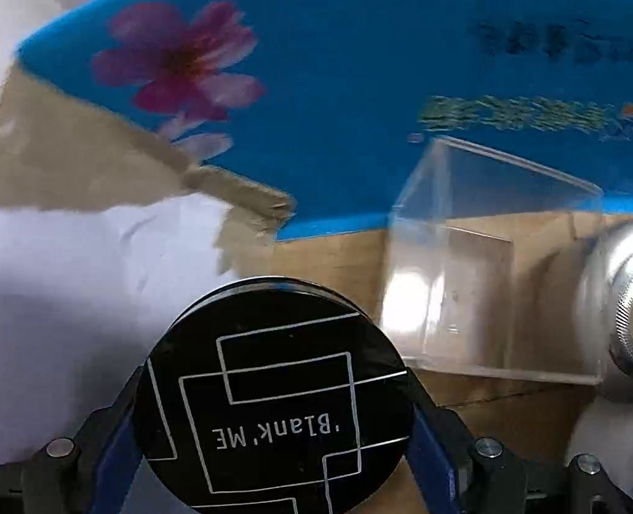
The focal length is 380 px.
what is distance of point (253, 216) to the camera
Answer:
0.140m
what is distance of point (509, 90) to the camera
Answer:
0.091m
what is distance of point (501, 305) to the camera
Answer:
0.137m
